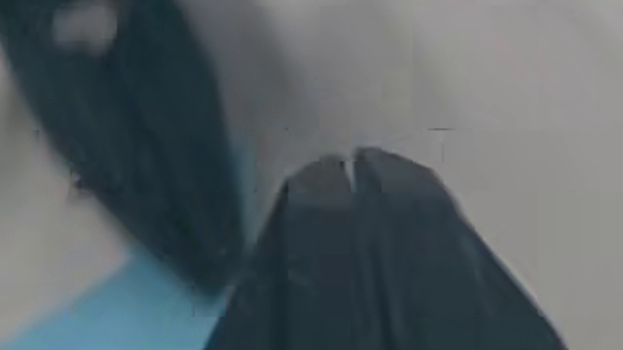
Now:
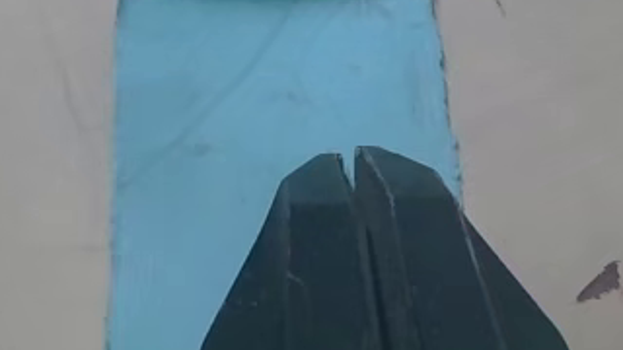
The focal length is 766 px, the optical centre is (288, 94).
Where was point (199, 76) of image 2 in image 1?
out of view
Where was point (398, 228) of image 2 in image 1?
on the gripper
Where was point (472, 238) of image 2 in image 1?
on the gripper
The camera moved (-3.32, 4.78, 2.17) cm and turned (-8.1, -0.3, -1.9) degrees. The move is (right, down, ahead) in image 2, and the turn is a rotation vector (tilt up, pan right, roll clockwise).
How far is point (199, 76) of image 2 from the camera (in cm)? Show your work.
Match in image 1: out of view, so can't triangulate
Estimated depth ≈ 11.6 cm
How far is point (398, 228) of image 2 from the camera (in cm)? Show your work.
Match in image 1: it moves with the camera, so can't triangulate
Estimated depth ≈ 7.2 cm
